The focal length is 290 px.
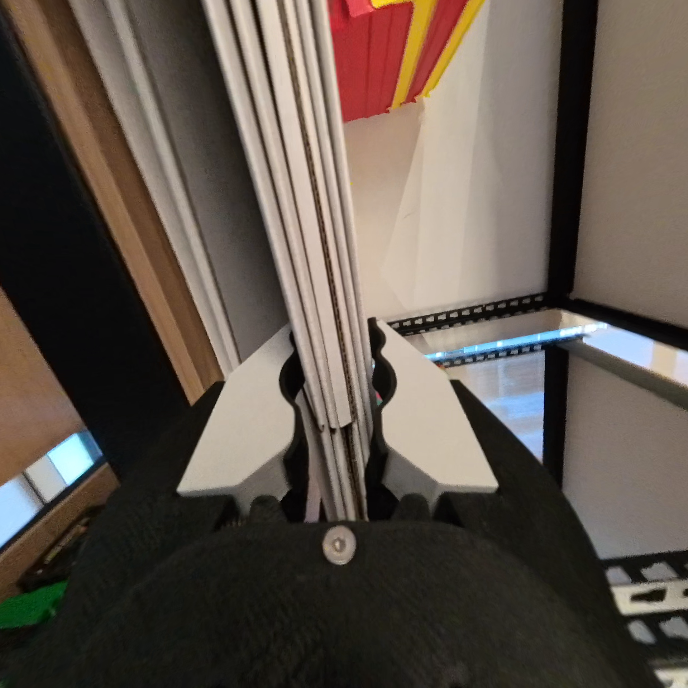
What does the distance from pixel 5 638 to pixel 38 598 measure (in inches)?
10.56

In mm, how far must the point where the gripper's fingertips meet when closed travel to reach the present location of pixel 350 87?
532

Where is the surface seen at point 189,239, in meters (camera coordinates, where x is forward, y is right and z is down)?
(0.123, -0.065, -0.044)

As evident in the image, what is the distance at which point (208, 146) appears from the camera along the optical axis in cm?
12.0

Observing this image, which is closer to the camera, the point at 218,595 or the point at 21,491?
the point at 218,595

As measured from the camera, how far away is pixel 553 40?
0.57 metres

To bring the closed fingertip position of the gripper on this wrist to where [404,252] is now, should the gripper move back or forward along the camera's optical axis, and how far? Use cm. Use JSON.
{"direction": "forward", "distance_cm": 55.5}

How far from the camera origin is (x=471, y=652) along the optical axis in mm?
39

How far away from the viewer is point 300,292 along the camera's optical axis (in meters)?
0.09

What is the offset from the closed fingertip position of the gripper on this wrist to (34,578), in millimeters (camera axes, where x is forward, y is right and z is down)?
(295, -479, 378)

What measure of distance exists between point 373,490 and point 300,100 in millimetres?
140

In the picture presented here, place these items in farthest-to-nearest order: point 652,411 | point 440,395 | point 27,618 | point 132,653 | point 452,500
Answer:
point 652,411
point 27,618
point 440,395
point 452,500
point 132,653

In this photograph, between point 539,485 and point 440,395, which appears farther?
point 440,395

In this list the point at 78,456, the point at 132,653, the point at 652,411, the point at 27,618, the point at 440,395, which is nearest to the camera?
the point at 132,653

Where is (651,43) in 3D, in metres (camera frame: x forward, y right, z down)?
(0.445, 0.475, -0.463)

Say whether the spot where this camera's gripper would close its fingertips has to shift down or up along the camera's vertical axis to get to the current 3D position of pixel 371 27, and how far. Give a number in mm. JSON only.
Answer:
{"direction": "up", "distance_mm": 378}

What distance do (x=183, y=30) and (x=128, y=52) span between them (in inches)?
0.85

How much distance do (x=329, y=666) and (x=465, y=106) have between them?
0.83m

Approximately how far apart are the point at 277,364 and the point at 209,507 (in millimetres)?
48

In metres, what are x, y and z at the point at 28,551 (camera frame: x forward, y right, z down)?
(0.470, -0.514, 0.337)

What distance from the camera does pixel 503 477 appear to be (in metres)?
0.07

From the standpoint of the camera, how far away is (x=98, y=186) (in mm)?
106

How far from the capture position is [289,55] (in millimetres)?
74

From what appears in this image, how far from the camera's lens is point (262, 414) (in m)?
0.08

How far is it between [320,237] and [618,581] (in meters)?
0.29

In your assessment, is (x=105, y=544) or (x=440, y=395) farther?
(x=440, y=395)

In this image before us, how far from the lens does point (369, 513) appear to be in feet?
0.45
